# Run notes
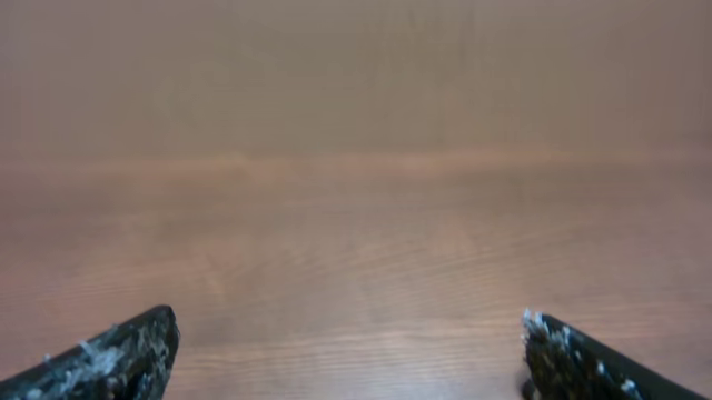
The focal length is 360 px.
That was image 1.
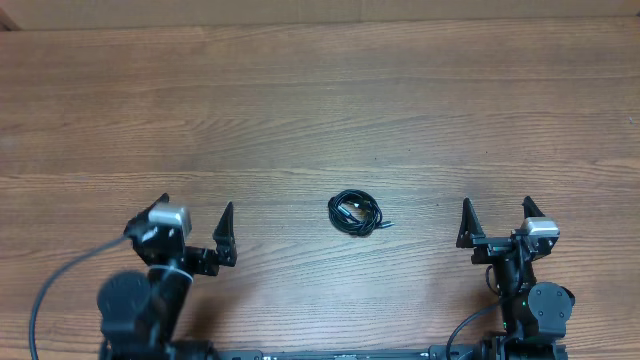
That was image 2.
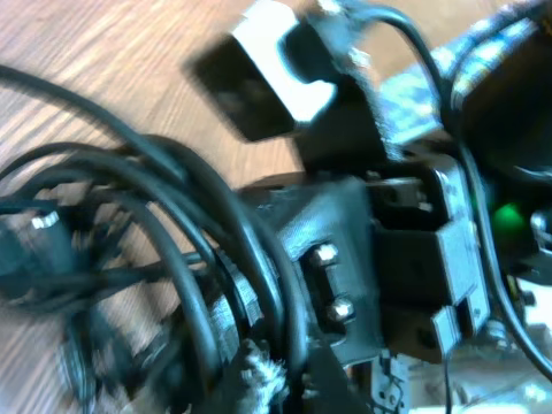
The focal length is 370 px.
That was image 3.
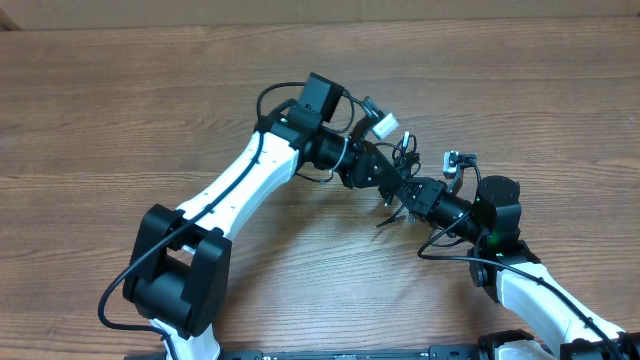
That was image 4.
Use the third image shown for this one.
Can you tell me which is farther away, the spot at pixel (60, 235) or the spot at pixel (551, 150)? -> The spot at pixel (60, 235).
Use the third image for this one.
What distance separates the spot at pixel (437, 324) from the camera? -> 117 millimetres.
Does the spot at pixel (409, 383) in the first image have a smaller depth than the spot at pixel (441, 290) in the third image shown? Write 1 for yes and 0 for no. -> 0
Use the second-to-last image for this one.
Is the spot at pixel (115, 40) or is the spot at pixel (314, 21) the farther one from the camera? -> The spot at pixel (115, 40).
